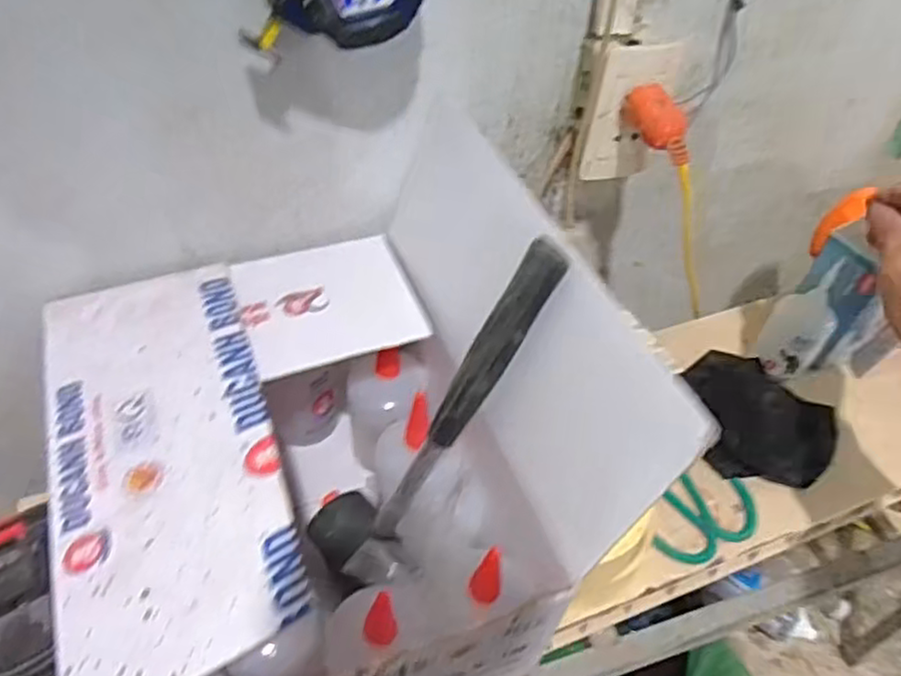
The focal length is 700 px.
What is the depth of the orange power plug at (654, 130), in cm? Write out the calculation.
Edge pixels: (626, 94), (688, 162)
Real span ≈ 7.3 cm
Apparent span = √((688 - 626)² + (162 - 94)²) = 92 px
Distance = focal length × real span / apparent span = 700 × 7.3 / 92 = 55.5 cm
